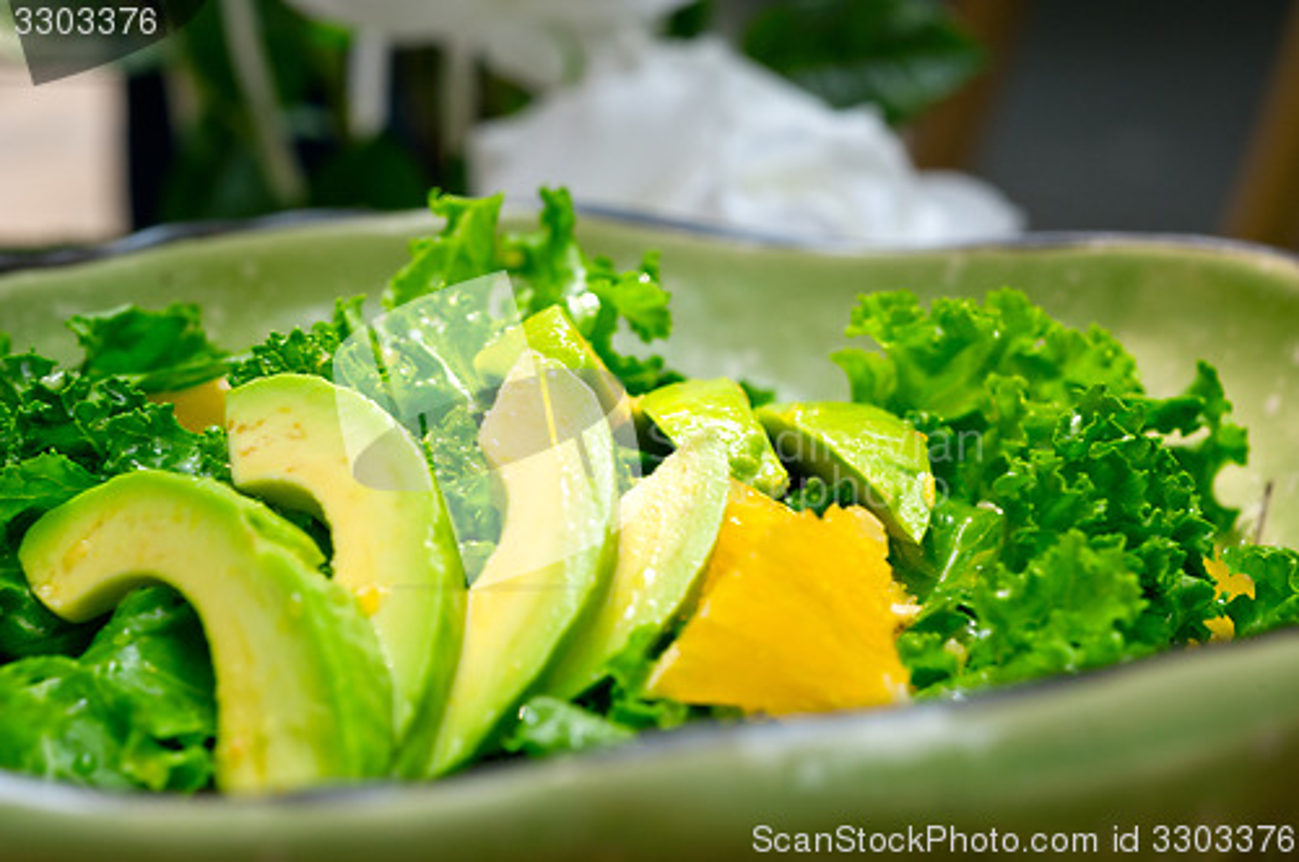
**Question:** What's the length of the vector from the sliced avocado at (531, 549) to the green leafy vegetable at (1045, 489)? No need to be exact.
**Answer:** 5 inches

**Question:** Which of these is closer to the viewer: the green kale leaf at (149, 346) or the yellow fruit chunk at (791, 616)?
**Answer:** the yellow fruit chunk

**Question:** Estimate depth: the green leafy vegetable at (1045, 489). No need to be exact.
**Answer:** 17 inches

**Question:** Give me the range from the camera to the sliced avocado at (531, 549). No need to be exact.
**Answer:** 15 inches

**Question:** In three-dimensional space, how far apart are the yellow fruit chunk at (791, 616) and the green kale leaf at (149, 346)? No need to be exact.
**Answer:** 8 inches

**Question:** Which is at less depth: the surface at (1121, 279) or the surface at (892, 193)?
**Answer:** the surface at (1121, 279)

